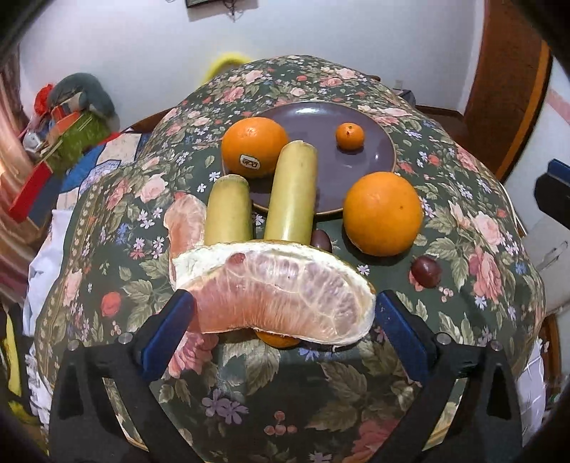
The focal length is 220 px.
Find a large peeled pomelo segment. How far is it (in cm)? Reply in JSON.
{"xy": [284, 288], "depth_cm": 10.6}
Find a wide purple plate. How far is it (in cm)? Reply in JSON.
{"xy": [311, 123], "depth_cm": 26.3}
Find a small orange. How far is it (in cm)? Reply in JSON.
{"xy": [349, 134], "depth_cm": 21.3}
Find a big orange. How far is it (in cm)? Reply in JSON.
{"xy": [383, 216], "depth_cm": 13.2}
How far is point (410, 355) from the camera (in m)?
0.064
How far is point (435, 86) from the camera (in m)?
1.271
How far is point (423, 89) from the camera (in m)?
1.310
